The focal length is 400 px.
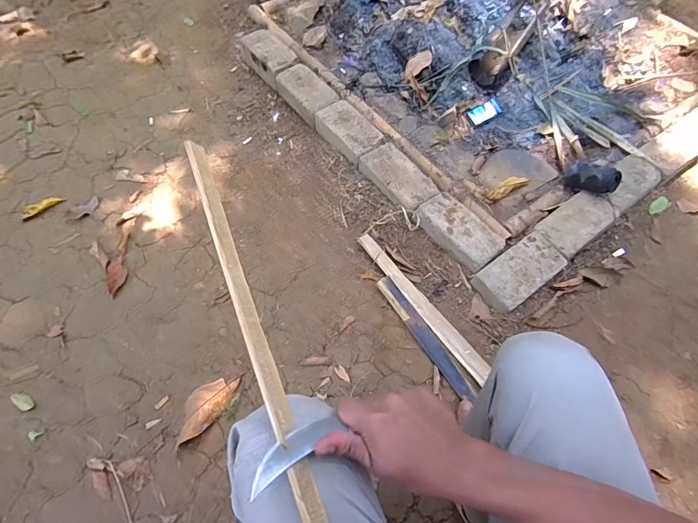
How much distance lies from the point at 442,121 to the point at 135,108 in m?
0.96

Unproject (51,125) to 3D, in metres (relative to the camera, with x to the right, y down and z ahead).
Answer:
(-0.913, -0.417, 1.238)

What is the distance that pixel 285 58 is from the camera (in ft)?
4.12

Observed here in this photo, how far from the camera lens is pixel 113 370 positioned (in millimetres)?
871

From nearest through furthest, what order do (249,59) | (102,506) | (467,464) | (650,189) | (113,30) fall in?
1. (467,464)
2. (102,506)
3. (650,189)
4. (249,59)
5. (113,30)

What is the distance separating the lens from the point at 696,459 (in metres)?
0.78

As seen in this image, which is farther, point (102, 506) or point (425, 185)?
point (425, 185)

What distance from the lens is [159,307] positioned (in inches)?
37.14

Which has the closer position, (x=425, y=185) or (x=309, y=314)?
(x=309, y=314)

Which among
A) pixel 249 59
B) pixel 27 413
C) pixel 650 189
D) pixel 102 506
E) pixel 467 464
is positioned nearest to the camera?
pixel 467 464

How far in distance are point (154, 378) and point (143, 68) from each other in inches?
42.16

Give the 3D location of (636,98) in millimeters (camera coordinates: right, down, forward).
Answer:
(888, -504, 1245)

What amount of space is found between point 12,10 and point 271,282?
1.64 m

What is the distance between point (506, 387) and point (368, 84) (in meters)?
1.08

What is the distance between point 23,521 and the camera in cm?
74.1

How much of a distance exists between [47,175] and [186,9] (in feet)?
2.80

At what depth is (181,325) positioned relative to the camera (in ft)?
3.01

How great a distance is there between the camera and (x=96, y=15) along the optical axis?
5.191 ft

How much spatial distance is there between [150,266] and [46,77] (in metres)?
0.91

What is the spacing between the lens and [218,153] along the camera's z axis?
1.17 m

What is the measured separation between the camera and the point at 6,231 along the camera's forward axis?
106.2 cm

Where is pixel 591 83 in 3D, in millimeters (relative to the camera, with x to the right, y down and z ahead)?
(818, -600, 1359)

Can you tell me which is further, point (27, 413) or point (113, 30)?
point (113, 30)
